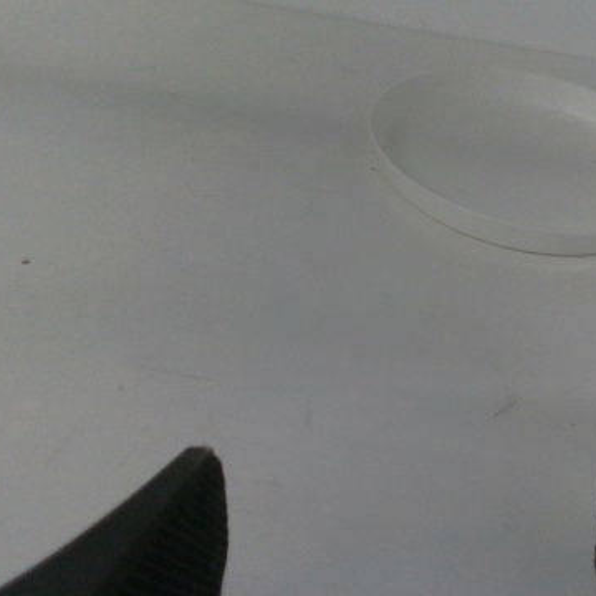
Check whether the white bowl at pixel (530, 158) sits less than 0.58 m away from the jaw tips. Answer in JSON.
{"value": true}
